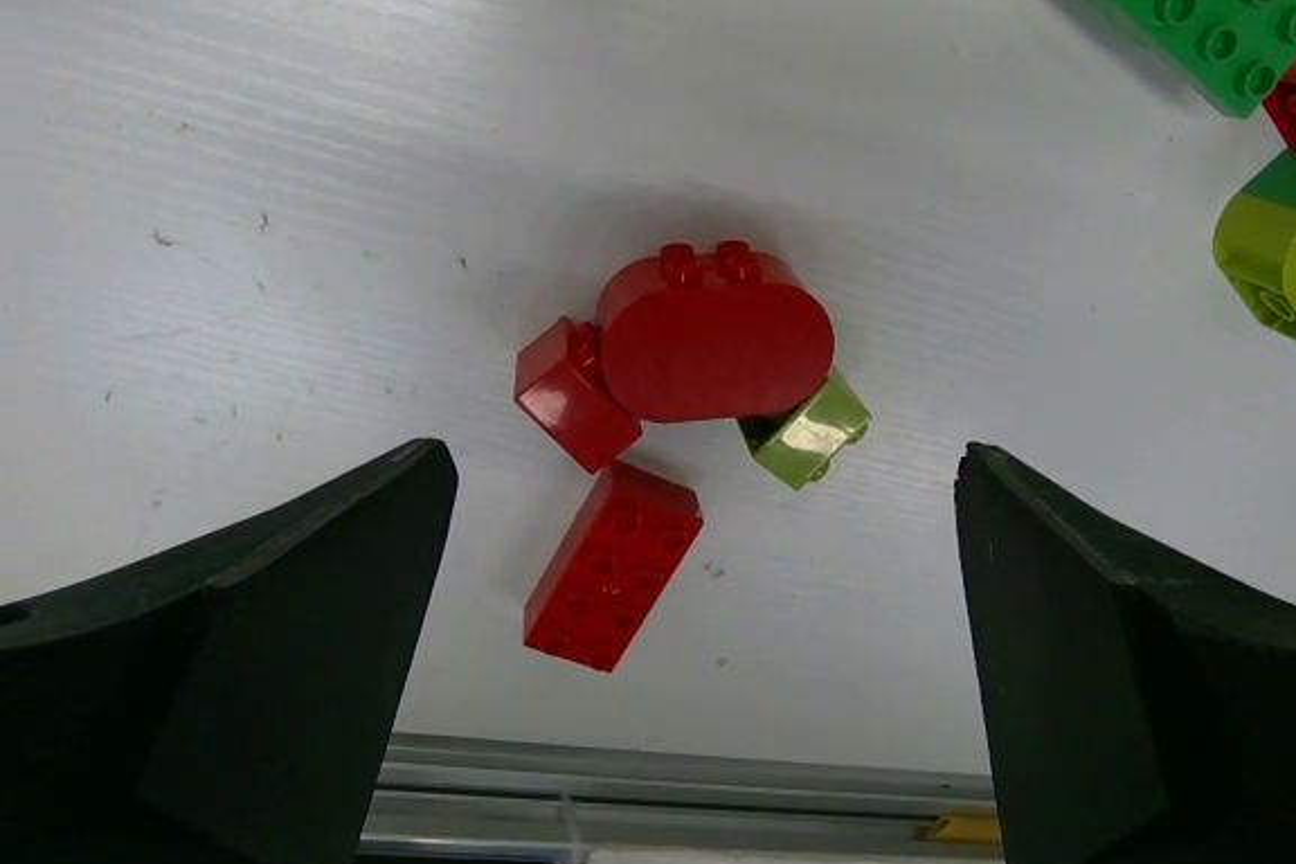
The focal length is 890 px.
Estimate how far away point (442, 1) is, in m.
0.219
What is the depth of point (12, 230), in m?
0.222
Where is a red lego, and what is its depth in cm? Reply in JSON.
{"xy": [637, 525], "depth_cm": 26.3}
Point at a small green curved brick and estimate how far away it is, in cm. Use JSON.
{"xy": [797, 446], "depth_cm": 25.1}
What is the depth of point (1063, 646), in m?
0.095
